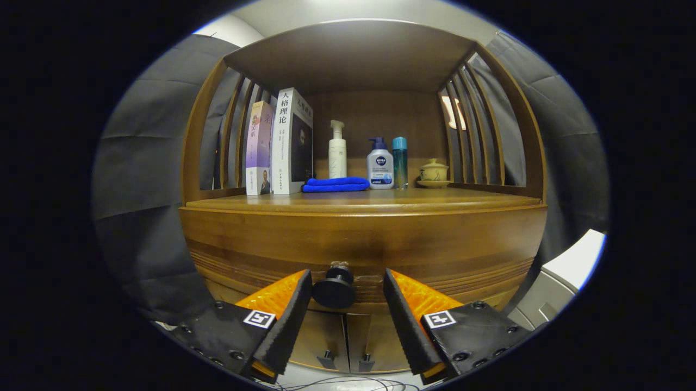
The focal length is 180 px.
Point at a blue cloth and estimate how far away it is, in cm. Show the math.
Pixel: (351, 183)
Opposite edges: (303, 185), (368, 183)
Size in pixels = √((368 - 303)² + (185 - 183)²) = 65 px
Physical size ≈ 13.0 cm
Depth = focal length · physical size / size in pixels = 180 · 13.0 / 65 = 36.0 cm
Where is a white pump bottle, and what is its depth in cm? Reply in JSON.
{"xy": [337, 144], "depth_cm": 39.5}
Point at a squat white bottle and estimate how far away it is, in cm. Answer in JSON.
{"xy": [380, 159], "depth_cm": 38.5}
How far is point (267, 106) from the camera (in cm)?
31.1
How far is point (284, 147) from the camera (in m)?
0.308
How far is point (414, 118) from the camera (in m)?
0.463
